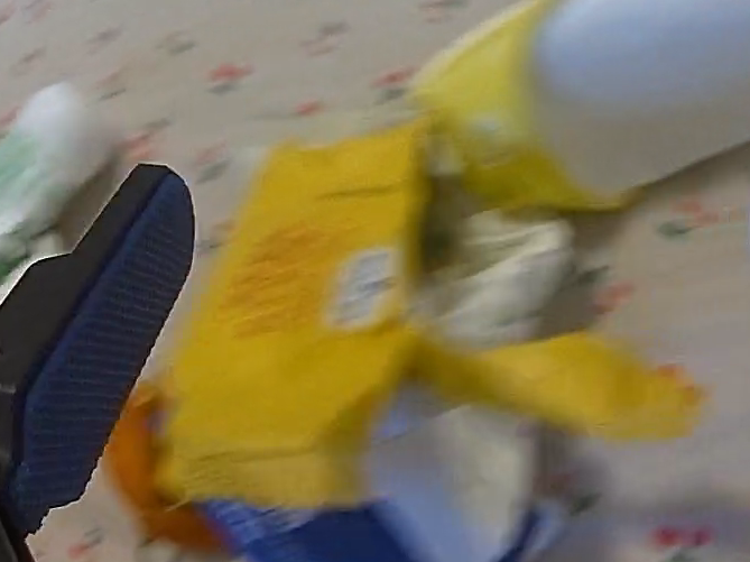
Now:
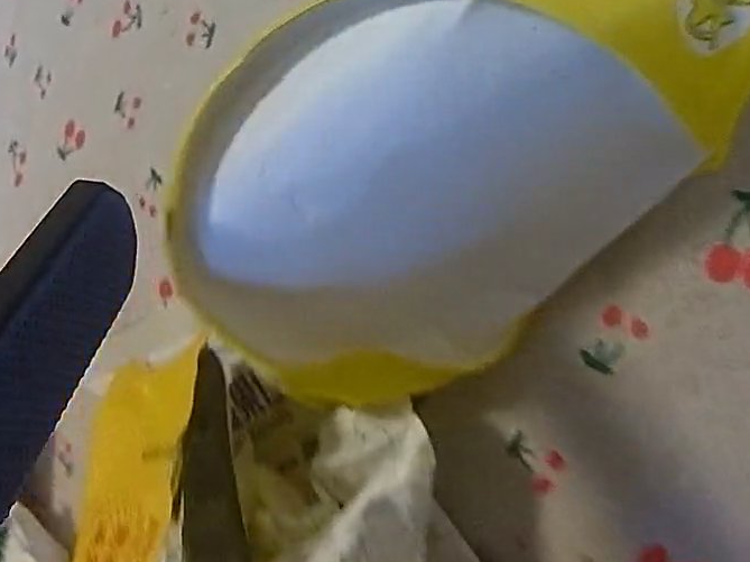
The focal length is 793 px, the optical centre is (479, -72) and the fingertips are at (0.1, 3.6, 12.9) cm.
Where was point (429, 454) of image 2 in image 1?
[571, 244]
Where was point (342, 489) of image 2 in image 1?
[483, 258]
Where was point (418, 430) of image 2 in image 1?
[566, 228]
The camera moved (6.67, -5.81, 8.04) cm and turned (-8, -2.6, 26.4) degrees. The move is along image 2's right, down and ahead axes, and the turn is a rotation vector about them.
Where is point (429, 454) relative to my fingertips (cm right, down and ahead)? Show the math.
Same point in image 1: (571, 244)
Lens distortion: too large to triangulate
Depth ≈ 12.3 cm
Right of the camera ≈ -0.9 cm
Down from the camera ≈ 9.7 cm
Offset = (right, down, depth) - fingertips = (-0.9, 9.7, 12.3) - (0.1, 3.6, 12.9) = (-1.0, 6.1, -0.6) cm
Would the fingertips close on that exact spot? no
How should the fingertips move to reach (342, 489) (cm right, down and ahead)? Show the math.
Same point in image 1: (483, 258)
Lens distortion: too large to triangulate
Depth ≈ 12.1 cm
Right of the camera ≈ -2.6 cm
Down from the camera ≈ 10.6 cm
Offset = (right, down, depth) - fingertips = (-2.6, 10.6, 12.1) - (0.1, 3.6, 12.9) = (-2.7, 7.0, -0.8) cm
Would the fingertips close on that exact spot? no
